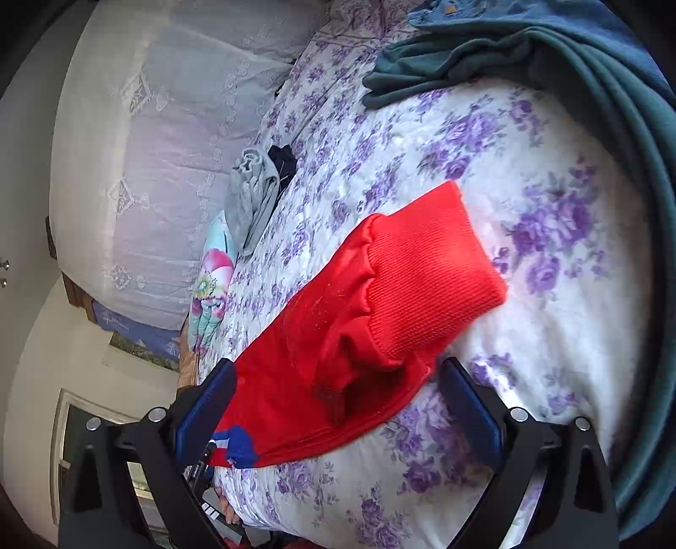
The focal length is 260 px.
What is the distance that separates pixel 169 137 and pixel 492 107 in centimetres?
97.2

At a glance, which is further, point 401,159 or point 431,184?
point 401,159

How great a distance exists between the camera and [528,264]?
0.085 meters

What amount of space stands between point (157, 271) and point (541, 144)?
1.369m

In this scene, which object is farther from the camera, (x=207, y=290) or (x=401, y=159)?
(x=207, y=290)

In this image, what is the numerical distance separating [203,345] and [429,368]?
96.3 cm

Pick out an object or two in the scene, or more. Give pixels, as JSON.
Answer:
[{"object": "dark teal garment", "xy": [571, 85]}, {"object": "pants", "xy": [321, 372]}]

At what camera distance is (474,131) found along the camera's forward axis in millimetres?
130

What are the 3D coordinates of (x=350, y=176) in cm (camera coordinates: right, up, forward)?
(1.2, 12.8, 27.7)

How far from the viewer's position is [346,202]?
26.2cm

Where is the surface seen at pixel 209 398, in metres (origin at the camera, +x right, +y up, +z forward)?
(-0.048, -0.041, 0.082)

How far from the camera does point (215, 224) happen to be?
0.878 m

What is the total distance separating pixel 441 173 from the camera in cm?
14.8

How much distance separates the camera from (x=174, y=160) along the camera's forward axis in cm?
72.6

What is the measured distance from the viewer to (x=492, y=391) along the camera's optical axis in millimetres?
77

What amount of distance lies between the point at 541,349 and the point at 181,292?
141.0cm

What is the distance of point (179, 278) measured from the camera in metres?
1.107

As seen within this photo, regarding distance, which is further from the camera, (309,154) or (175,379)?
(175,379)
